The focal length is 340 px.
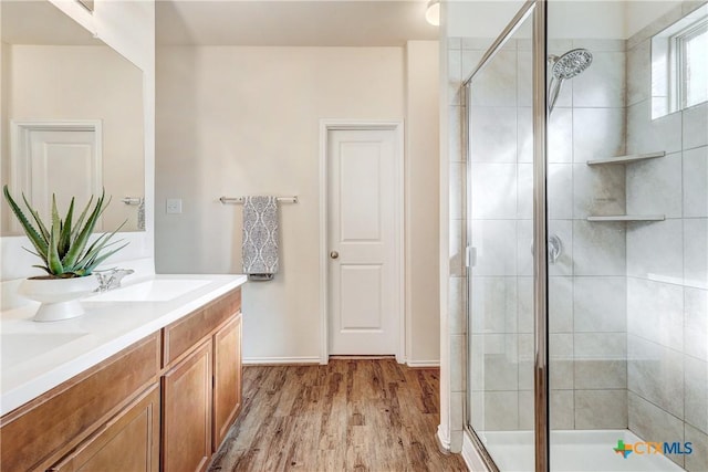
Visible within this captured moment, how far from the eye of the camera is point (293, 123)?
284 centimetres

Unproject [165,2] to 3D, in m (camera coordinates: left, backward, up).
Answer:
(1.30, -2.33, 1.61)

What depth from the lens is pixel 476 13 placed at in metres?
1.77

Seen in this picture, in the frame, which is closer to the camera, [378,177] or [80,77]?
[80,77]

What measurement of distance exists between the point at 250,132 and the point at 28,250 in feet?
6.16

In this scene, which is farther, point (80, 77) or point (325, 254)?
point (325, 254)

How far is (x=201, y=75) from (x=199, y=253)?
4.91ft

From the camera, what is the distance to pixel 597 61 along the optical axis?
142 centimetres

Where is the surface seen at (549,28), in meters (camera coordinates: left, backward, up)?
(-0.70, -1.21, 0.75)

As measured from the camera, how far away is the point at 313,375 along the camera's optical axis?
8.66 feet

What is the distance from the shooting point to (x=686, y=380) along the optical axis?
49.4 inches

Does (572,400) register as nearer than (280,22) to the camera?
Yes

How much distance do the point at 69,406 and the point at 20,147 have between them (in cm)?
104

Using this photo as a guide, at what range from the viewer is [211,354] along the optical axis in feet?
5.05

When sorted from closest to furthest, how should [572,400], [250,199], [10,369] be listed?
[10,369]
[572,400]
[250,199]

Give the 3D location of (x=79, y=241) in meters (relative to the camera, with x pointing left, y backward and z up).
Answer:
(0.97, -1.18, -0.02)

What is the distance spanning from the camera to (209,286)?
160 cm

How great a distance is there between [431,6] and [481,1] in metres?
0.57

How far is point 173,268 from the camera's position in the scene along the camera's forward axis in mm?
2836

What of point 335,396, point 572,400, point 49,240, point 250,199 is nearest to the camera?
point 49,240

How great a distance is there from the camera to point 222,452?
172 cm

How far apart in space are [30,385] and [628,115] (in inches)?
79.6

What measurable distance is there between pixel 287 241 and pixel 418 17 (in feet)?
6.47
